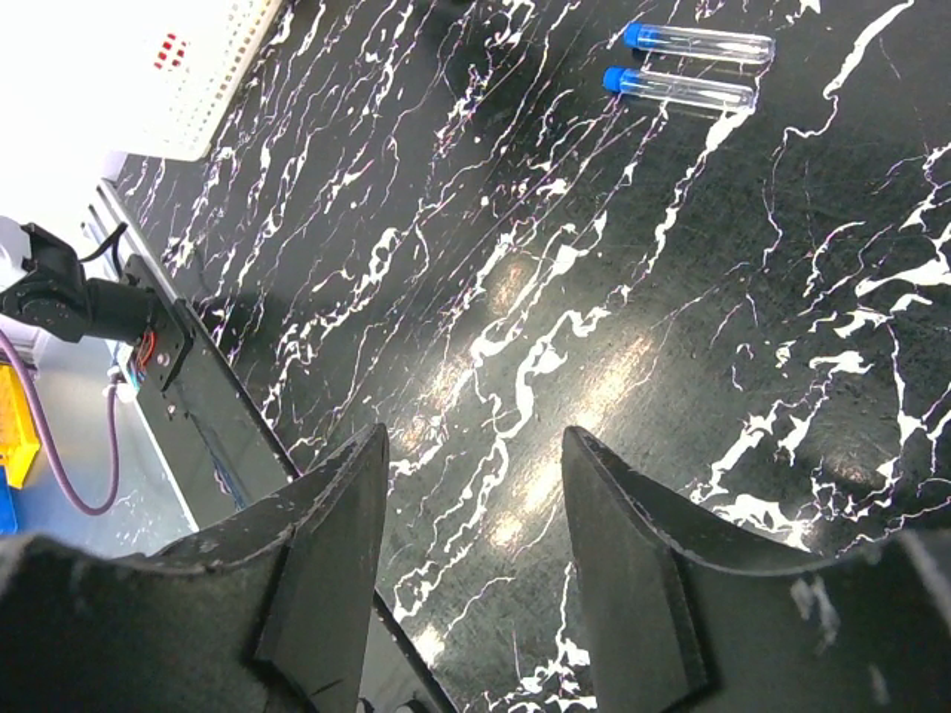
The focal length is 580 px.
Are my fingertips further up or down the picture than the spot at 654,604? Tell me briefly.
The fingertips are further up in the picture.
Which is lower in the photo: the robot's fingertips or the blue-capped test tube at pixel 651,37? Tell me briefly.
In the photo, the robot's fingertips appear lower than the blue-capped test tube at pixel 651,37.
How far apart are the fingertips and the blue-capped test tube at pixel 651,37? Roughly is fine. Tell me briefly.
Roughly 12 inches.
